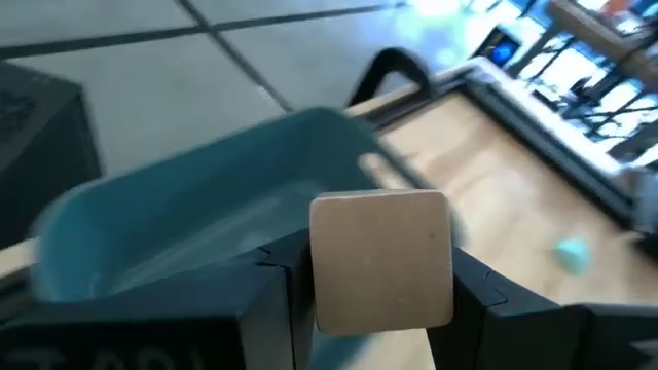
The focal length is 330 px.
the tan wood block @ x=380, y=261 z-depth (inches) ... 2.9
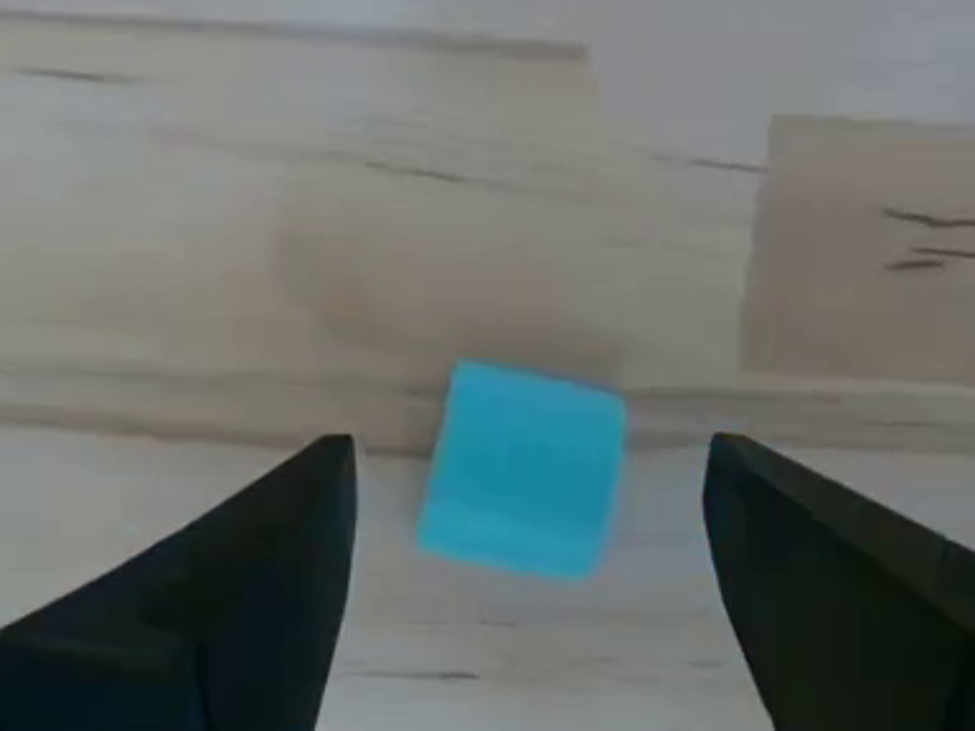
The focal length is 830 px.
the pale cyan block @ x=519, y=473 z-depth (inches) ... 5.6
